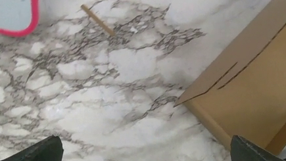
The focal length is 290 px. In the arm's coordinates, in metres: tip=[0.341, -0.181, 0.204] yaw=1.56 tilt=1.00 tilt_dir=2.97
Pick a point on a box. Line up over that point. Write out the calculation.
Box: at (272, 76)
Spot straight below the gripper: (112, 138)
Error right in the image ≈ 0.212 m
Error up in the image ≈ 0.082 m
Image right, in the arm's axes = (cos(yaw), sin(yaw)) = (cos(1.56), sin(1.56)) = (0.011, 1.000)
Image up, in the arm's axes = (-sin(yaw), cos(yaw)) = (-1.000, 0.011)
Move = error right × image right + error up × image up = 0.212 × (0.011, 1.000) + 0.082 × (-1.000, 0.011) = (-0.080, 0.213) m
New position = tip + move = (0.341, -0.181) + (-0.080, 0.213) = (0.261, 0.032) m
Distance to move = √((-0.080)² + 0.213²) = 0.228 m
Lined up before the move (within 0.02 m)? 0.228 ≥ 0.02, so no
